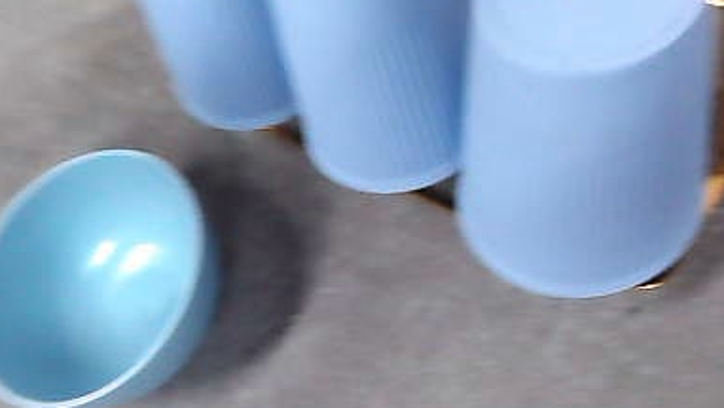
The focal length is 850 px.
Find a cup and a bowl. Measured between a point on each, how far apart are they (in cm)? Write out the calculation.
Cup: pixel (592, 63), depth ≈ 20.8 cm
Bowl: pixel (93, 274), depth ≈ 41.9 cm
Offset in the image plane ≈ 17.5 cm
Depth offset = 41.9 − 20.8 = 21.1 cm
Straight-line distance = √(offset in the image plane² + depth offset²) = √(17.5² + 21.1²) = 27.4 cm
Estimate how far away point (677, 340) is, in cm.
31.3
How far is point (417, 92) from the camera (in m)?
0.294
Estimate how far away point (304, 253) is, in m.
0.394
